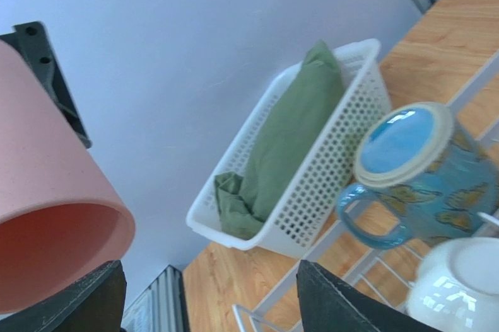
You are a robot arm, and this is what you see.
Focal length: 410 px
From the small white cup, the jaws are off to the left as seen in the photo.
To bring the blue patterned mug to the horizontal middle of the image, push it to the left.
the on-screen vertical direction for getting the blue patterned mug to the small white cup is down
